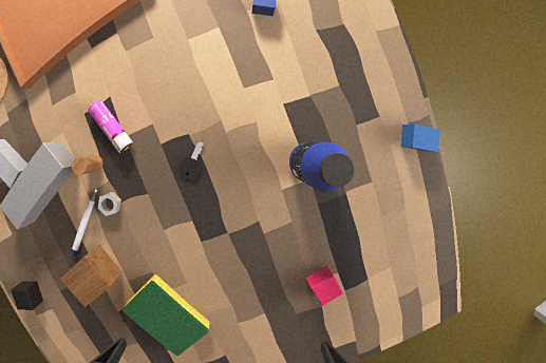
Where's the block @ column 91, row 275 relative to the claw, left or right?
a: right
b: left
b
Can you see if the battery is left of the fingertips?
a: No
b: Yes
b
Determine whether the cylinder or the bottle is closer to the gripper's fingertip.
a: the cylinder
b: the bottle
b
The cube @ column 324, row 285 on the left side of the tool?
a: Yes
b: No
b
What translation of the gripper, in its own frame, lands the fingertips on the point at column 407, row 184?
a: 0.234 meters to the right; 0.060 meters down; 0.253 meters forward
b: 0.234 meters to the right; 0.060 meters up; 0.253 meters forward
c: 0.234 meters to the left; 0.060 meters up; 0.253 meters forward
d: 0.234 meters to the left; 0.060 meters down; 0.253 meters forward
b
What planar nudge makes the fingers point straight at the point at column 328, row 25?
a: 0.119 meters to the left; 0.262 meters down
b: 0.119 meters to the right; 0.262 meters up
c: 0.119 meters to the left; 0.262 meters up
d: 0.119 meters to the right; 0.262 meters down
b
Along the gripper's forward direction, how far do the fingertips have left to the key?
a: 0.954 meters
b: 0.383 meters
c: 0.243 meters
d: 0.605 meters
c
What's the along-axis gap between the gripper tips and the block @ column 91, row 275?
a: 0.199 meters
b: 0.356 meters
a
